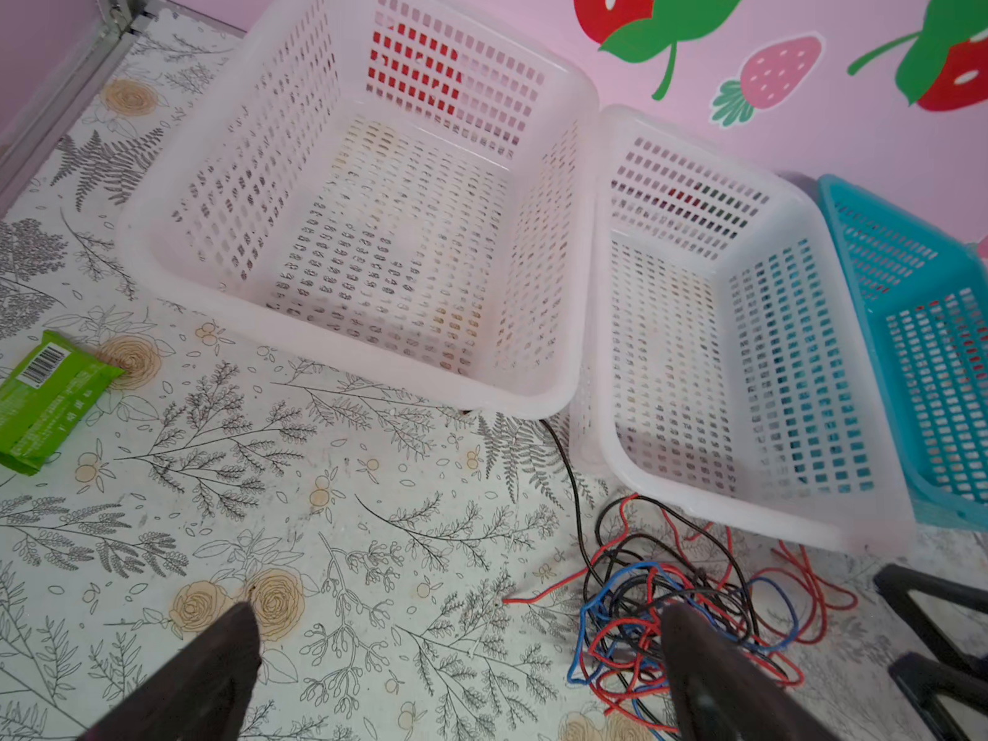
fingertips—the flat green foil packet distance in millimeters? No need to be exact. 304 millimetres
